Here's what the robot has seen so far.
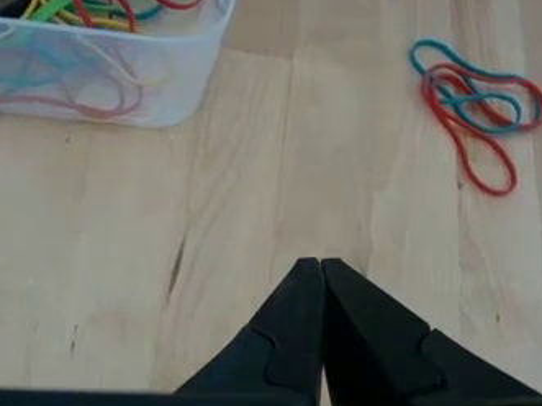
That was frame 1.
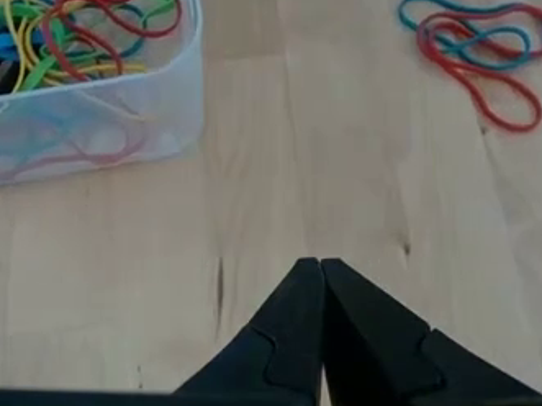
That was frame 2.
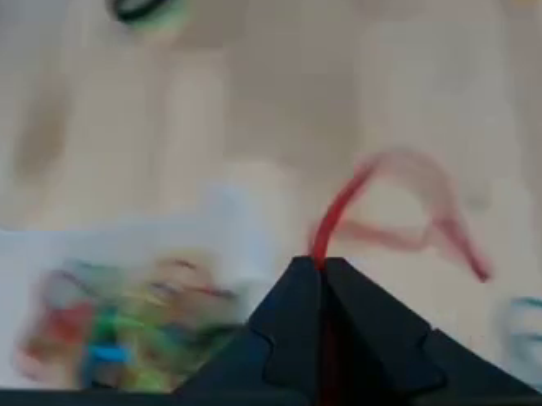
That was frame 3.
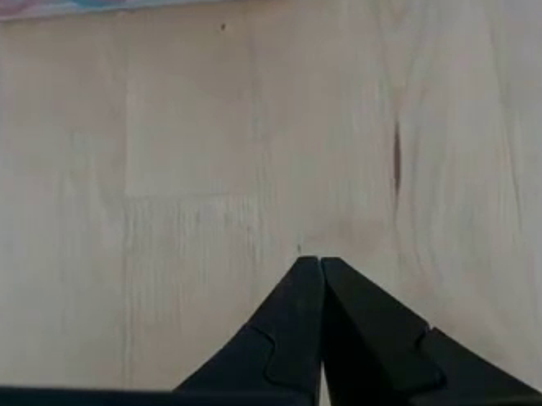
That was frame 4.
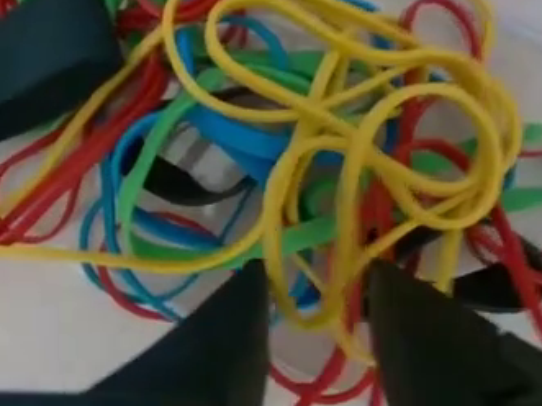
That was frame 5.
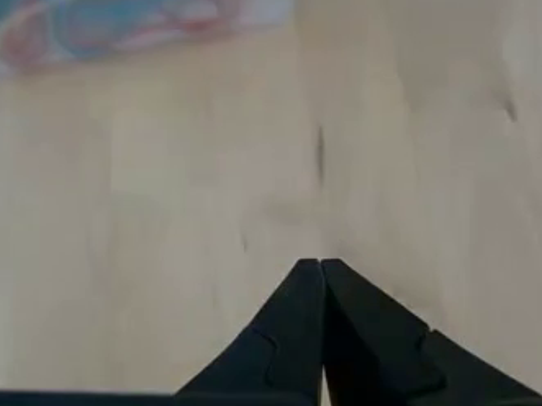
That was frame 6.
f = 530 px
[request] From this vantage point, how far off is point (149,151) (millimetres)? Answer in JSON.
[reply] {"value_mm": 245}
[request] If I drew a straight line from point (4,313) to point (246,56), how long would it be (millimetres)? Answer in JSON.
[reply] {"value_mm": 161}
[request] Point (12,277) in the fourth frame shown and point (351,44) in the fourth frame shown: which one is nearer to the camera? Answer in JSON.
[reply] {"value": "point (12,277) in the fourth frame shown"}
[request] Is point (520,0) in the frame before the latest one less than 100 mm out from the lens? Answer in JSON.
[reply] {"value": false}
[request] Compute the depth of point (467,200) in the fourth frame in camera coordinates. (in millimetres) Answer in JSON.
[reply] {"value_mm": 190}
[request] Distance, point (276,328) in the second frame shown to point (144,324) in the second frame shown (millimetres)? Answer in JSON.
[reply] {"value_mm": 173}
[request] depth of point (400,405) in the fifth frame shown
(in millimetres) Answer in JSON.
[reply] {"value_mm": 86}
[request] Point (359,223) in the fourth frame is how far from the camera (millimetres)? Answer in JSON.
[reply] {"value_mm": 186}
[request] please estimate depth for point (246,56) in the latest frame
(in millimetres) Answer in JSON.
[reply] {"value_mm": 255}
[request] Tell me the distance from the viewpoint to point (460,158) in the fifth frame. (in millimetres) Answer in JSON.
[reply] {"value_mm": 128}
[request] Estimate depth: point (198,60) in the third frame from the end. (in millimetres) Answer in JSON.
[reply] {"value_mm": 195}
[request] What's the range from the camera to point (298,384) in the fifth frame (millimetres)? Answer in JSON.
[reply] {"value_mm": 157}
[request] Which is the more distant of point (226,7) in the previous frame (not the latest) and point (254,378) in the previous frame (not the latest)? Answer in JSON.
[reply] {"value": "point (226,7) in the previous frame (not the latest)"}
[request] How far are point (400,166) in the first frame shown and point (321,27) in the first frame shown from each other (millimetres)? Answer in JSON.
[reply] {"value_mm": 91}
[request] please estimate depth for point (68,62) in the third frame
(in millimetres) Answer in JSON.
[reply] {"value_mm": 446}
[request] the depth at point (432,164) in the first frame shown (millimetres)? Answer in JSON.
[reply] {"value_mm": 282}
